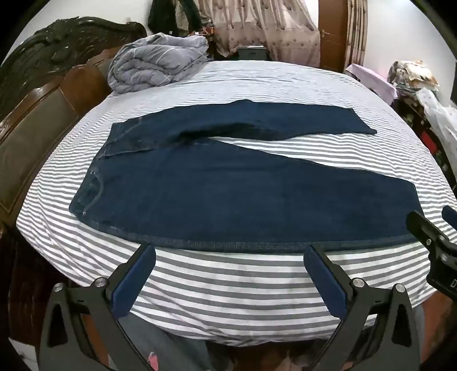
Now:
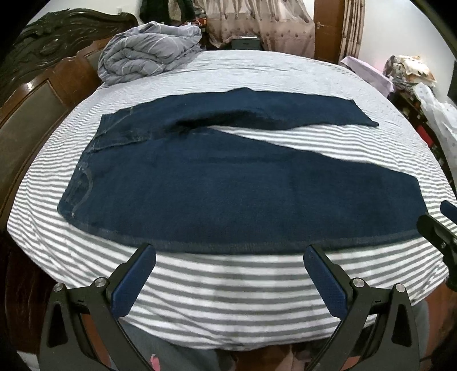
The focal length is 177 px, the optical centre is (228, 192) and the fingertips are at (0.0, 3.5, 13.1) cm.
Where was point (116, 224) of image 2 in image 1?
[125, 223]
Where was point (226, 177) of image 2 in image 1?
[224, 184]
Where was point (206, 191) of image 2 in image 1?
[207, 196]
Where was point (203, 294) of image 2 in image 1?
[199, 287]
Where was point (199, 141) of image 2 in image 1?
[201, 150]
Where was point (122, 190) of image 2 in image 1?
[131, 193]
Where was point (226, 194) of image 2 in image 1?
[224, 199]
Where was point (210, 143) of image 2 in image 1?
[211, 153]
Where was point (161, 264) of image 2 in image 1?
[162, 258]
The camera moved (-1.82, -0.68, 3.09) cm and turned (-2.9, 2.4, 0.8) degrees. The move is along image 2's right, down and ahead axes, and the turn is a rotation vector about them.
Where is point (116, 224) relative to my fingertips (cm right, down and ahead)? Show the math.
Same point in image 1: (125, 223)
Lens distortion: too large to triangulate
Depth ~ 24.6 cm
Right of the camera ~ -18.5 cm
Down from the camera ~ 5.2 cm
From the fingertips = (right, down, depth) - fingertips = (-18.5, 5.2, 24.6) - (0.0, 3.5, 13.1) = (-18.5, 1.7, 11.5) cm
Is that point where the fingertips would close? no
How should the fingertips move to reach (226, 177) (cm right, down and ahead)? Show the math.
Same point in image 1: (224, 184)
Lens distortion: small
Corrected for the turn = (224, 184) rotated by (2.9, -2.4, -0.8) degrees = (216, 175)
Parallax in x = 216 - 226 = -10 px
Pixels from centre = 216 - 228 = -12 px
Depth = (focal length * move right - pixels from centre * move ahead) / parallax = (177 * (-1.82) - (-12) * 3.09) / (-10) = (-322.14 - (-37.08)) / (-10) = -285.06 / (-10) = 28.5 cm
Right of the camera = (x - centre x) * depth / focal length = (226 - 228) * 28.5 / 177 = -0.3 cm
Down from the camera = (y - centre y) * depth / focal length = (177 - 192) * 28.5 / 177 = -2.4 cm
From the fingertips = (right, down, depth) - fingertips = (-0.3, -2.4, 28.5) - (0.0, 3.5, 13.1) = (-0.3, -5.9, 15.4) cm
Is that point where the fingertips would close? no
